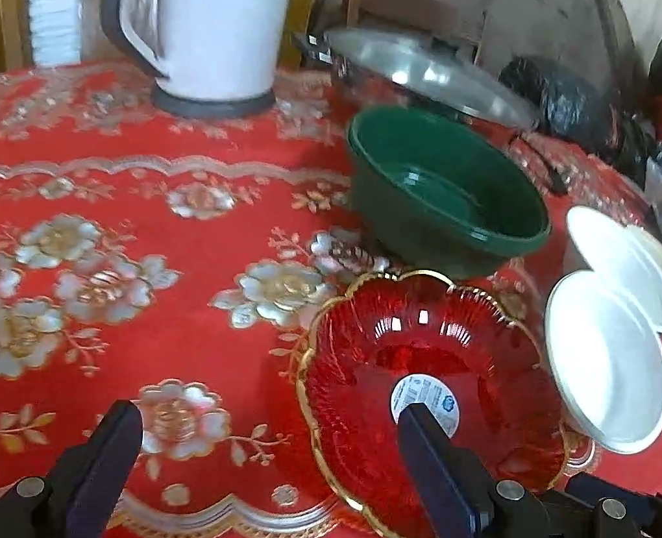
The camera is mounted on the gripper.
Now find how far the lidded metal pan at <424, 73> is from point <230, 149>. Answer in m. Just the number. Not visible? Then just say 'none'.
0.310

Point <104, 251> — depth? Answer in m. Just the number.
0.224

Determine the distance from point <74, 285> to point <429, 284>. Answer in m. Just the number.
0.213

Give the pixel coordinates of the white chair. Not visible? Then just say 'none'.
none

